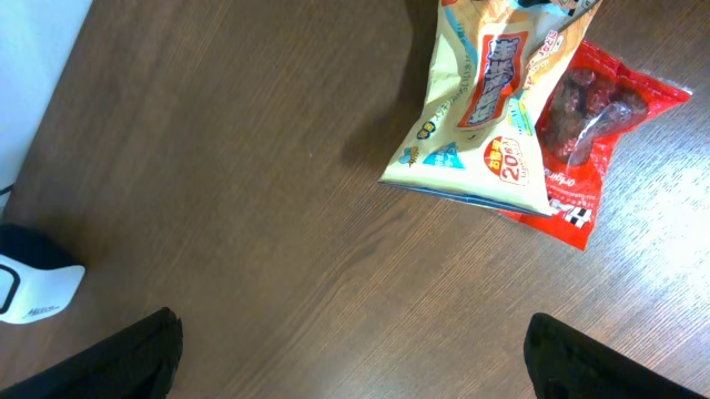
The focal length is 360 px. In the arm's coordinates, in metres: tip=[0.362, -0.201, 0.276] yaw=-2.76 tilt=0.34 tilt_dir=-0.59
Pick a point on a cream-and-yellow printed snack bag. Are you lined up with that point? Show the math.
Cream-and-yellow printed snack bag: pixel (467, 160)
Where the gripper would land: (407, 192)
Offset right in the image ≈ 0.048 m
Offset up in the image ≈ 0.037 m
Image right, in the arm's axes = (cos(yaw), sin(yaw)) = (cos(-2.76), sin(-2.76)) = (-0.928, -0.372)
Image up, in the arm's axes = (-sin(yaw), cos(yaw)) = (0.372, -0.928)
Move = offset right × image right + offset up × image up = 0.048 × (-0.928, -0.372) + 0.037 × (0.372, -0.928) = (-0.031, -0.052) m
New position = tip + move = (0.362, -0.201) + (-0.031, -0.052) = (0.331, -0.253) m
Distance to move = √((-0.031)² + (-0.052)²) = 0.061 m
Lined up (within 0.02 m)? 0.061 ≥ 0.02, so no
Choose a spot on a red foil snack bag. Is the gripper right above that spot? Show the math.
Red foil snack bag: pixel (607, 98)
Where the gripper would land: (407, 192)
Offset right in the image ≈ 0.156 m
Offset up in the image ≈ 0.086 m
Image right, in the arm's axes = (cos(yaw), sin(yaw)) = (cos(-2.76), sin(-2.76)) = (-0.928, -0.372)
Image up, in the arm's axes = (-sin(yaw), cos(yaw)) = (0.372, -0.928)
Move = offset right × image right + offset up × image up = 0.156 × (-0.928, -0.372) + 0.086 × (0.372, -0.928) = (-0.113, -0.138) m
New position = tip + move = (0.362, -0.201) + (-0.113, -0.138) = (0.249, -0.339) m
Distance to move = √((-0.113)² + (-0.138)²) = 0.178 m
Lined up (within 0.02 m)? 0.178 ≥ 0.02, so no
